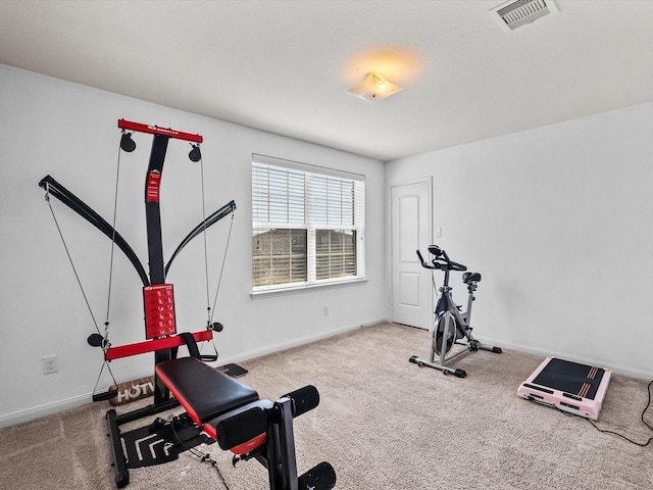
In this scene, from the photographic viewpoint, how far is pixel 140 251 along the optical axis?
2766 millimetres

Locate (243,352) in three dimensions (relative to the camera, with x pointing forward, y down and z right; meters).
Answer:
(3.37, 1.09, -0.84)

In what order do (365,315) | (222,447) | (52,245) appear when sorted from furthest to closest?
(365,315) > (52,245) > (222,447)

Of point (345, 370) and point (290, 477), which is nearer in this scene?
point (290, 477)

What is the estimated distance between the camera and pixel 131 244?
2.73 metres

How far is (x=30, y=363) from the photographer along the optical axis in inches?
90.7

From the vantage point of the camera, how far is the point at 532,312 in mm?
3562

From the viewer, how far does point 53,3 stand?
1652mm

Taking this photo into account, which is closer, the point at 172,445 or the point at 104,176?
the point at 172,445

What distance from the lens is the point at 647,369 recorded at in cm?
291

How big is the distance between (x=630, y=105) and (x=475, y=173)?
1.42 meters

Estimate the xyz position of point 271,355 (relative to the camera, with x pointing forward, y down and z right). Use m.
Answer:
(3.52, 1.17, -0.58)

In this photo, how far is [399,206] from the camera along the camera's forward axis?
479 centimetres

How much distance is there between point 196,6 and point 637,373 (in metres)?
4.31

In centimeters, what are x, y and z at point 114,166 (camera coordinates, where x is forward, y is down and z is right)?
(266, -62, -169)

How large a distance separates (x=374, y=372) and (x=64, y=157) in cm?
307

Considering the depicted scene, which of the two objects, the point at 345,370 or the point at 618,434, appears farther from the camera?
the point at 345,370

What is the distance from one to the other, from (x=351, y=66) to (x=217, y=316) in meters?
2.44

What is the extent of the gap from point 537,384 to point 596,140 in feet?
7.67

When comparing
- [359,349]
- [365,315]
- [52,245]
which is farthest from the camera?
[365,315]

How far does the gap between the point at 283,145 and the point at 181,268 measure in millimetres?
1739

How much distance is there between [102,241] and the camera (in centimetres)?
261

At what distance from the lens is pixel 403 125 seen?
3.37 m
